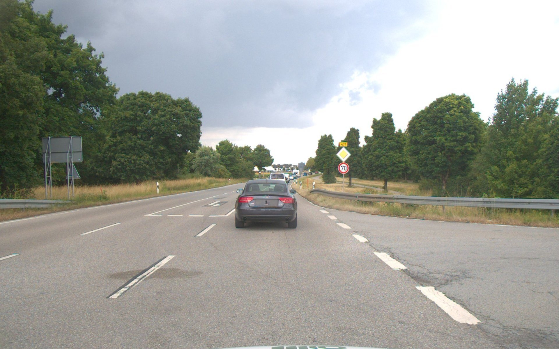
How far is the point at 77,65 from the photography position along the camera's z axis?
1199 inches

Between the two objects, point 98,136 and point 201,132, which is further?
point 201,132

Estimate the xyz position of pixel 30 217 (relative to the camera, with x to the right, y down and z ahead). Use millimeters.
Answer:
(-8946, 1530, 16589)

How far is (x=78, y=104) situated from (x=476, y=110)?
112ft

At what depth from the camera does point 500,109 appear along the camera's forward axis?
36.9 metres

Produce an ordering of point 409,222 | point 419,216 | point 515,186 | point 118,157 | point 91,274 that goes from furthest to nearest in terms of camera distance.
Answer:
1. point 118,157
2. point 515,186
3. point 419,216
4. point 409,222
5. point 91,274

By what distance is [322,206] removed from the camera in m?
24.1

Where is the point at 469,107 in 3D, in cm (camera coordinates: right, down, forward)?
(1739, -573, 4404)

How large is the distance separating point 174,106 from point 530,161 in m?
34.7

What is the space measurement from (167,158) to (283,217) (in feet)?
129

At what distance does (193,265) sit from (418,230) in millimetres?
7647

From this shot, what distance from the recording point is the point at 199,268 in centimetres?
783

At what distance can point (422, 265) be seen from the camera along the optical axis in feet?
26.6

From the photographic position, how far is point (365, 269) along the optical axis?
7744 millimetres

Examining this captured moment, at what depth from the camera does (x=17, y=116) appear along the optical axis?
19566 millimetres

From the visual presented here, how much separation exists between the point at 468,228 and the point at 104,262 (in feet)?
33.5

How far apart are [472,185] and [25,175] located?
51749 millimetres

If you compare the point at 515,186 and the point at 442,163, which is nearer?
the point at 515,186

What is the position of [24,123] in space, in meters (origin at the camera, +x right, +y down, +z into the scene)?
(-10.78, -1.90, 19.55)

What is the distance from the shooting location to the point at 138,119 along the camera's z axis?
4935 centimetres

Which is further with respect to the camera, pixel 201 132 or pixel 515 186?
pixel 201 132

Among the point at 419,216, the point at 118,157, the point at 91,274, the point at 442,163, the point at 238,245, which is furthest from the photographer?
the point at 118,157

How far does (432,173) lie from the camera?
45.9 meters
